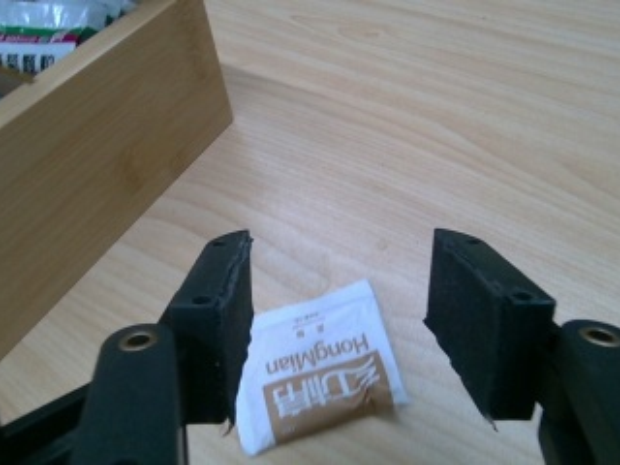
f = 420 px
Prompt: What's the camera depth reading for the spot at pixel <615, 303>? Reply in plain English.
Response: Approximately 16.4 centimeters.

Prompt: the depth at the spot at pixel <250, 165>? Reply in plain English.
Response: Maybe 21.7 centimeters.

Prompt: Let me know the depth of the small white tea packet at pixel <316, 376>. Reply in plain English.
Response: 14.9 centimeters.

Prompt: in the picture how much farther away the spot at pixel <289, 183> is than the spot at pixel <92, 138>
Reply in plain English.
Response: Looks like 4.8 centimeters.

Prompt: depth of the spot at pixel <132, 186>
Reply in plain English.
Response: Close to 18.9 centimeters.

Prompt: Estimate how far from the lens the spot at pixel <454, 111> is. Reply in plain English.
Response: Its depth is about 23.1 centimeters.

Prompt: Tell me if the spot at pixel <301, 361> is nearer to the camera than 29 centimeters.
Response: Yes.

